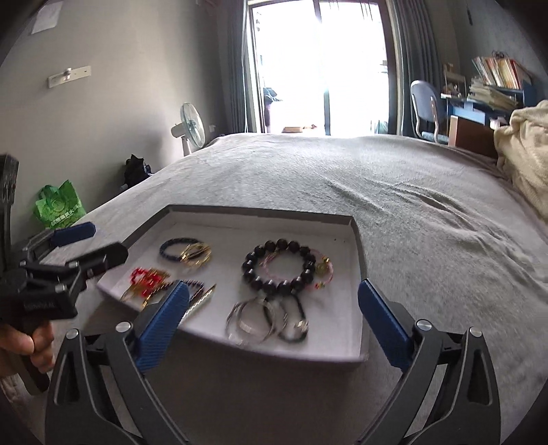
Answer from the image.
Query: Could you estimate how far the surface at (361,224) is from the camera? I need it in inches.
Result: Close to 12.2 inches.
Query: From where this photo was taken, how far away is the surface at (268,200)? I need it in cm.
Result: The camera is 39.0 centimeters from the surface at (268,200).
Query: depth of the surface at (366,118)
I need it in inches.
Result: Roughly 84.5 inches.
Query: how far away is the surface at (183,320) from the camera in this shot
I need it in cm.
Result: Estimated at 18.3 centimeters.
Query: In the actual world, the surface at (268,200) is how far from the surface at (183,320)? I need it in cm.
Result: I get 26.4 centimeters.
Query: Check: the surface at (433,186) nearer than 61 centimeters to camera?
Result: yes
